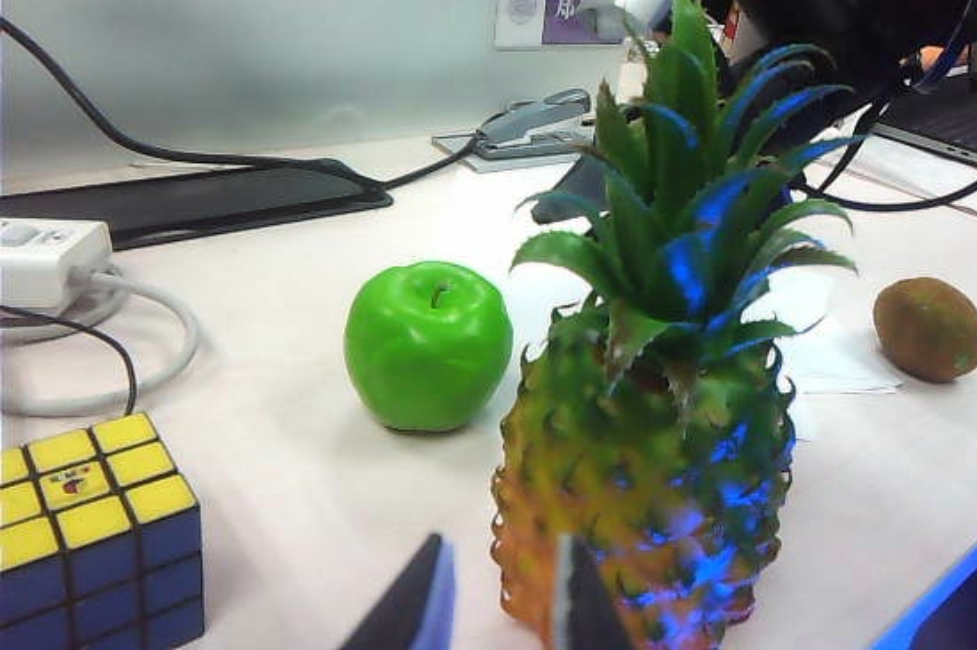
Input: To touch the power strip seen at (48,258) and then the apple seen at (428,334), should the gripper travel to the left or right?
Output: Right.
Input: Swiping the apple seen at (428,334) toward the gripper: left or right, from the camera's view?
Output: Right.
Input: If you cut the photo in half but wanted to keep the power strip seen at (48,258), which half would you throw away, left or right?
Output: Right.
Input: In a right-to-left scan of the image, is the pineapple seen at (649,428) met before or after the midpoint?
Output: Before.
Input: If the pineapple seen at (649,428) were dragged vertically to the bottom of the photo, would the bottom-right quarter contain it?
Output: Yes.
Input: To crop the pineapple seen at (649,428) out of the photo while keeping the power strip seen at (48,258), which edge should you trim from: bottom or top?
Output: Bottom.
